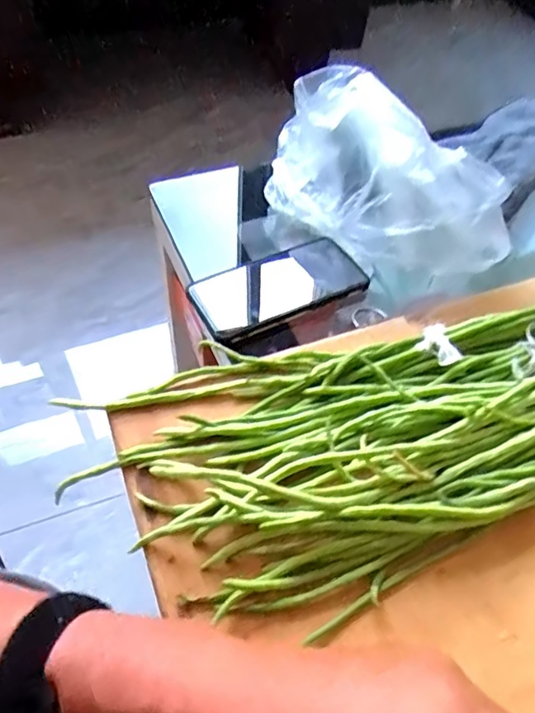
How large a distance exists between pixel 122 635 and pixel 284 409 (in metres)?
0.231

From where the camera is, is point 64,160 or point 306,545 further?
point 64,160

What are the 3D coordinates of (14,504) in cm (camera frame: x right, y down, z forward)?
(-38.7, 22.7, 84.9)

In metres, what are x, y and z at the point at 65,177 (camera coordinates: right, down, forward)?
(-0.462, -0.409, 1.270)

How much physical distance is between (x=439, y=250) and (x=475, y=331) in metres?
0.106

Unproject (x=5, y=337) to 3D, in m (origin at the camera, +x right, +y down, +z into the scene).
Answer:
(-0.531, -0.039, 1.126)

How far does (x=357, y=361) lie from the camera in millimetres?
446

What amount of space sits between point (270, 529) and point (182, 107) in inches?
46.83

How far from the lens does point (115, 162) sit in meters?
1.328

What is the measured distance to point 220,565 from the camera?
36.1 cm

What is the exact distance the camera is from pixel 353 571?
0.358 m

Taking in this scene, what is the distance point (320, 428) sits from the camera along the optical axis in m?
0.416

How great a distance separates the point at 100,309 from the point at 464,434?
0.856m

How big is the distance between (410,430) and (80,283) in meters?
0.855

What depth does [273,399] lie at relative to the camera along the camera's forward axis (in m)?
0.436

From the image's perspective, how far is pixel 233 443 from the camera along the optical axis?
0.409m

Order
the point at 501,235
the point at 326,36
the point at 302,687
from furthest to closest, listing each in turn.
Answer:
1. the point at 326,36
2. the point at 501,235
3. the point at 302,687

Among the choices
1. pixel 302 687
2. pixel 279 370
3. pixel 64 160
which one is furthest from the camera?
pixel 64 160

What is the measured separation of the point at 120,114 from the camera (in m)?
1.282

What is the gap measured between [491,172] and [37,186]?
3.489 feet

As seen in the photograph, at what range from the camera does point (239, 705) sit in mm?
201

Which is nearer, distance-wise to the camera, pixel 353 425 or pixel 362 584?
pixel 362 584

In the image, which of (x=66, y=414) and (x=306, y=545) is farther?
(x=66, y=414)
